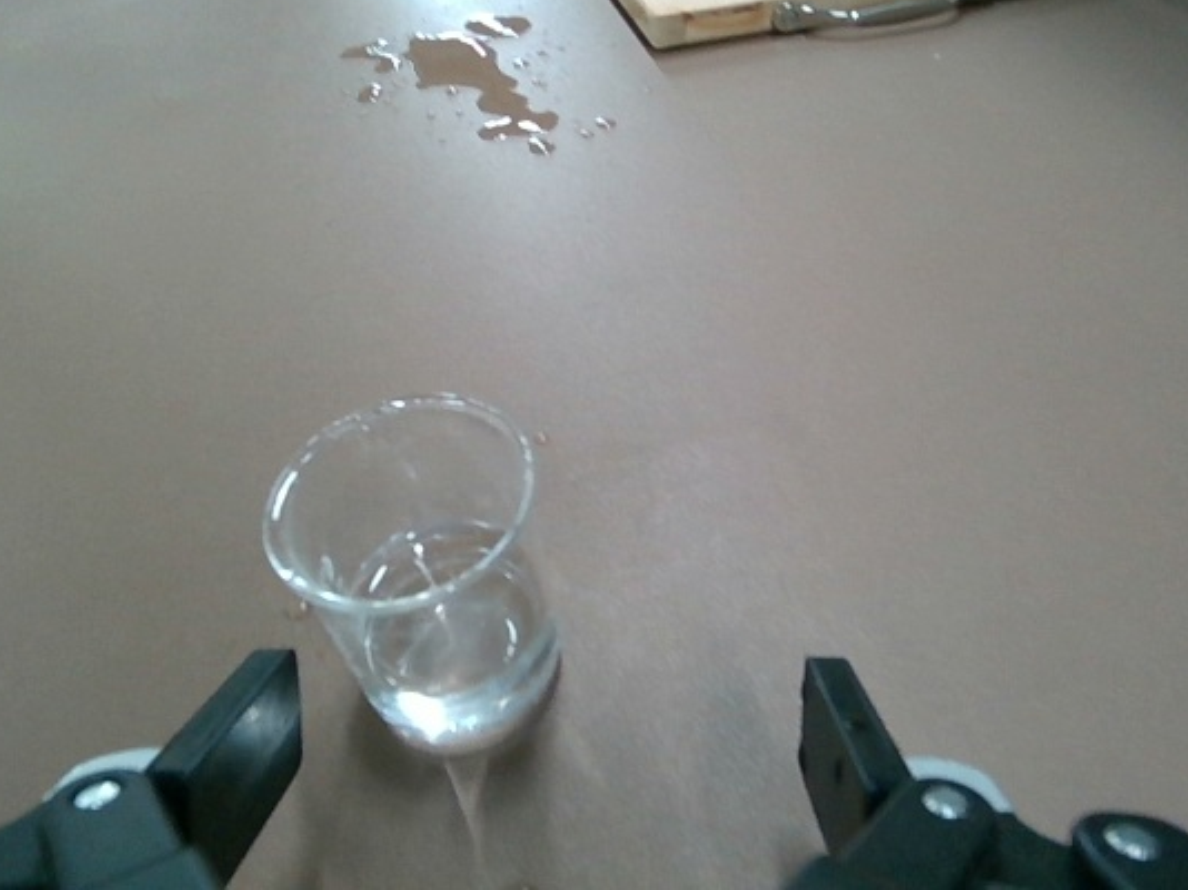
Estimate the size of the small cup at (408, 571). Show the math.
True span ≈ 7.8 cm
Opposite edges: (385, 403), (433, 751)
Span in pixels = √((433 - 385)² + (751 - 403)²) = 351 px
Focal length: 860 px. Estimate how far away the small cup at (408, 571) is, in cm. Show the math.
Depth = focal length × true span / span in pixels = 860 × 7.8 / 351 = 19.1 cm
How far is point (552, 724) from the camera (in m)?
0.181
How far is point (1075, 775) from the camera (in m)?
0.167
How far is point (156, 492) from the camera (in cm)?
23.5
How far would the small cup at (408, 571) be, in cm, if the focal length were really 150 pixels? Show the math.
Depth = focal length × true span / span in pixels = 150 × 7.8 / 351 = 3.3 cm
